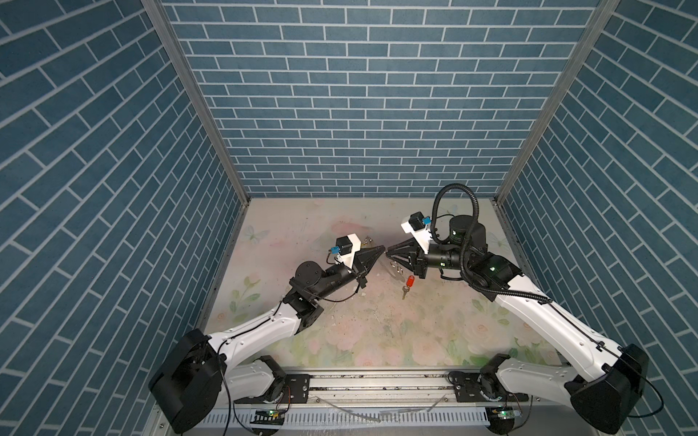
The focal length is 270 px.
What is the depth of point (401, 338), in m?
0.84
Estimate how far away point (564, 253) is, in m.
0.88
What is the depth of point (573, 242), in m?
0.84
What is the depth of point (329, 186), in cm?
122.4
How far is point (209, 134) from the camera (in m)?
0.98
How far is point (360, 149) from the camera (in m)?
1.07
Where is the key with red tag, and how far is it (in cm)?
(409, 282), 96.6 cm
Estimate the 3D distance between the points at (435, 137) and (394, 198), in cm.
33.3
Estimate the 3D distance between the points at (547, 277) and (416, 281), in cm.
47.2
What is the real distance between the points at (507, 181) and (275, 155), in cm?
99.9
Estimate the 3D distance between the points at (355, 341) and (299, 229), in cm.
50.8
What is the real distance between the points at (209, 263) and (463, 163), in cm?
107.7
